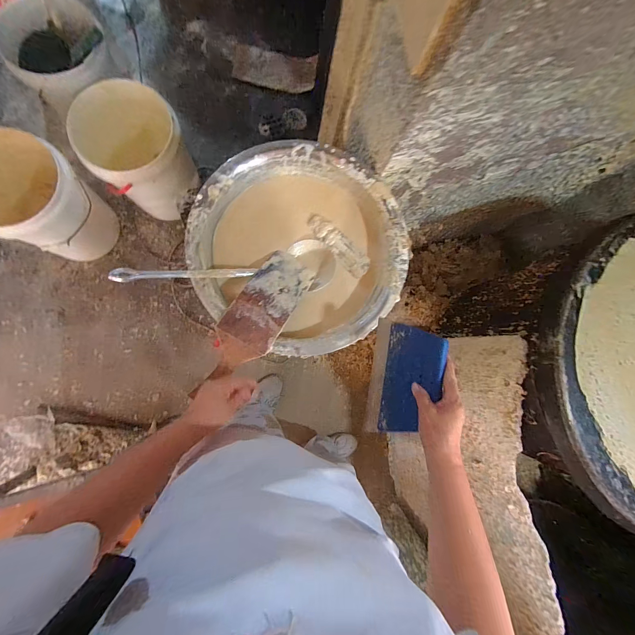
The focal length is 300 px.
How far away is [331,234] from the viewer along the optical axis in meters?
0.65

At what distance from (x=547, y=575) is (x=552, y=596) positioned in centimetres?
3.7

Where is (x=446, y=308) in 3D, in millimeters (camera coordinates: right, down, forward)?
(460, -31, 1052)

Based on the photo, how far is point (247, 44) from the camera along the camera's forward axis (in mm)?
1215

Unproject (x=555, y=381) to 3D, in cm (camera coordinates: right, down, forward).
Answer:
(44.1, 11.8, 54.9)

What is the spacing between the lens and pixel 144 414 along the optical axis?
1.17 m

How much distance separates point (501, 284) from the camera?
0.83m

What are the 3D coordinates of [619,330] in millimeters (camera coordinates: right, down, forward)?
(556, 24, 545)

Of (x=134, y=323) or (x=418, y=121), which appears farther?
(x=134, y=323)

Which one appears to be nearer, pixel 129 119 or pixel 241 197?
pixel 241 197

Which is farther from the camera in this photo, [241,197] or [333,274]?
[241,197]

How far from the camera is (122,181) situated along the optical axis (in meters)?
0.92

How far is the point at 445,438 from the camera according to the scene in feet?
1.28

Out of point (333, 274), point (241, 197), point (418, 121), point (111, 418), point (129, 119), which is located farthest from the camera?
point (111, 418)

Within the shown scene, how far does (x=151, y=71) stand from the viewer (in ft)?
3.77

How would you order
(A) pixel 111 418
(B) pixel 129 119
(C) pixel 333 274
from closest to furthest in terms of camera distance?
(C) pixel 333 274 → (B) pixel 129 119 → (A) pixel 111 418

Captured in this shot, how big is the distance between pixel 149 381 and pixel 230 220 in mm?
822

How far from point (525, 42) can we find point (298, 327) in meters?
0.53

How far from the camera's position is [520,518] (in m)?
0.64

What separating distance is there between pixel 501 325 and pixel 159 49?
1571mm

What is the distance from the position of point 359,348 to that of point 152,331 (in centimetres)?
85.9

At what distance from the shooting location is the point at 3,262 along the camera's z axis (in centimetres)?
107.4

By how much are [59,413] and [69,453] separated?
152 mm
